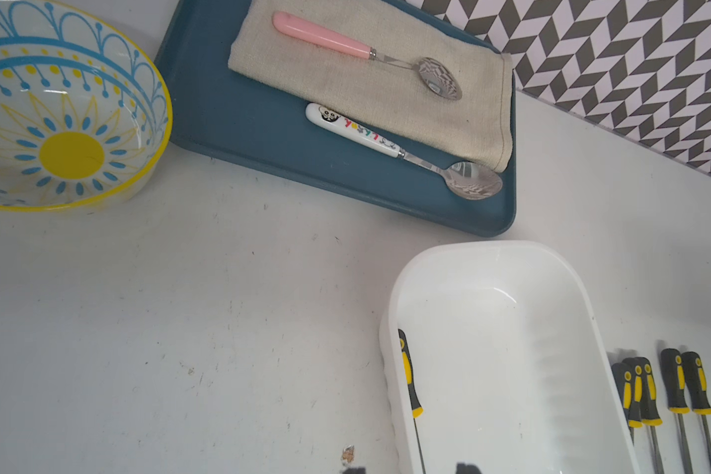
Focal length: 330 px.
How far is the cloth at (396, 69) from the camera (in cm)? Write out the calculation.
Physical size ~ 27.4 cm
Edge pixels: (249, 10), (509, 115)
Apparent size = sqrt((509 - 249)**2 + (115 - 10)**2) = 280 px
Distance from the camera = focal length * physical size / apparent size = 330 * 27.4 / 280 = 32.3 cm
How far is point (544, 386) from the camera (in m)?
0.299
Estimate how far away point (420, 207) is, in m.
0.316
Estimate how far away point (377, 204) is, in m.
0.297
